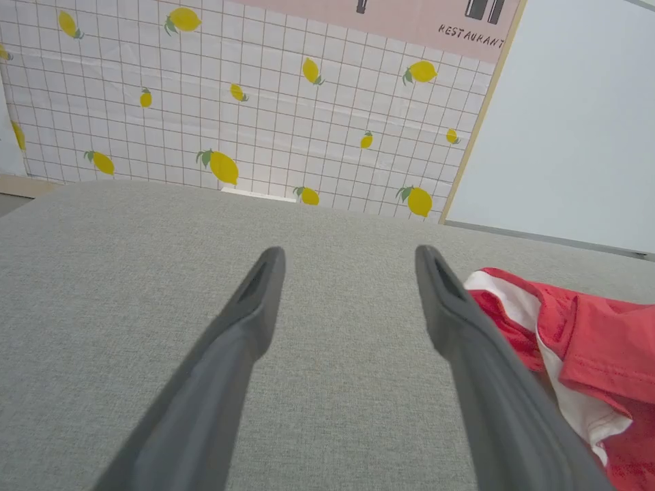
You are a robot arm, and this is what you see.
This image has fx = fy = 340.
(1) What's the distance from my viewpoint to the spot at pixel 620,474? No need to be exact. Spell it out.
Solution: twenty-one centimetres
(2) How much depth separates the spot at pixel 154,311 from the spot at pixel 349,199? No need to be exact. Spell it out.
Solution: seventy-four centimetres
(3) dist the spot at pixel 154,311 to the spot at pixel 190,190? No need to be exact. Spell it out.
Solution: twenty-five centimetres
(4) Out of the spot at pixel 600,52 and the spot at pixel 601,194, which is closer in?
Solution: the spot at pixel 600,52
(5) Give me the range from the camera to the spot at pixel 353,103. No need to be exact. Spell it out.
Solution: eighty-six centimetres
(6) What's the distance from my viewpoint to the spot at pixel 190,190? No need to be exact. Spell it out.
Solution: forty-six centimetres
